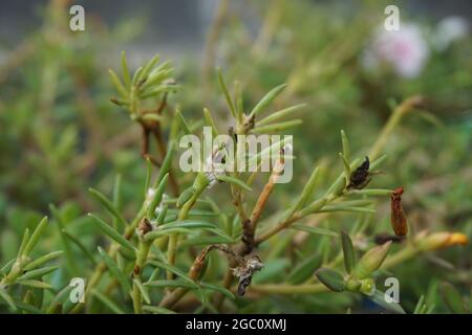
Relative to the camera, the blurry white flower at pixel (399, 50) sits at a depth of 593 mm.
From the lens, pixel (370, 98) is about 584 mm away.
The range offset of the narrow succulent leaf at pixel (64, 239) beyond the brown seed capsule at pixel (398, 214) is 48 mm.
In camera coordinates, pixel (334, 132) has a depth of 512 mm.
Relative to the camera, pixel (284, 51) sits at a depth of 583 mm.
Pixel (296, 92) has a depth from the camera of 498 mm.
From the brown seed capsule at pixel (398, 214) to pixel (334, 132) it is 270 mm.
